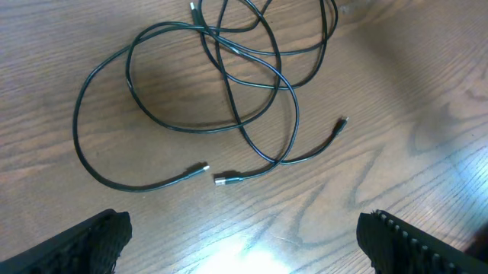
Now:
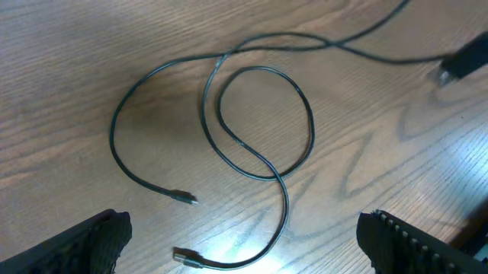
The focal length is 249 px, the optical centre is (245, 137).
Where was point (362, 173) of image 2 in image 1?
[372, 185]
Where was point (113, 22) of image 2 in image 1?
[136, 22]
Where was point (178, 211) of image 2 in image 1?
[189, 211]
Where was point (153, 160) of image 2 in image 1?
[168, 159]
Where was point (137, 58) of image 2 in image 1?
[158, 58]
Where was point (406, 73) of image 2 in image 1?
[419, 88]
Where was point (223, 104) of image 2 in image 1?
[238, 108]
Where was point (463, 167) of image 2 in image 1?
[472, 184]
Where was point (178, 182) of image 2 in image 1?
[191, 182]
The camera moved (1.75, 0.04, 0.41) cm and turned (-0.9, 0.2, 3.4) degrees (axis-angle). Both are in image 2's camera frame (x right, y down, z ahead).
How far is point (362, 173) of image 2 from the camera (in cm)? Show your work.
Same point in image 1: (372, 185)
Lens distortion: small
With the camera's turn undone = (372, 185) rotated by (0.9, -0.2, -3.4) degrees = (373, 173)
Parallax in x = 373 − 362 = 11 px
Pixels from centre = 373 − 245 = 128 px
Depth = (focal length × move right − pixels from centre × move ahead) ÷ parallax = (249 × 1.75 − 128 × 0.41) ÷ 11 = (435.75 − 52.48) ÷ 11 = 383.27 ÷ 11 = 34.8 cm
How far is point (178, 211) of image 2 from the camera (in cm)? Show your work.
Same point in image 1: (189, 211)
Lens distortion: small
With the camera's turn undone = (189, 211) rotated by (0.9, -0.2, -3.4) degrees = (193, 210)
Parallax in x = 193 − 178 = 15 px
Pixels from centre = 193 − 245 = -52 px
Depth = (focal length × move right − pixels from centre × move ahead) ÷ parallax = (249 × 1.75 − (-52) × 0.41) ÷ 15 = (435.75 − (-21.32)) ÷ 15 = 457.07 ÷ 15 = 30.5 cm
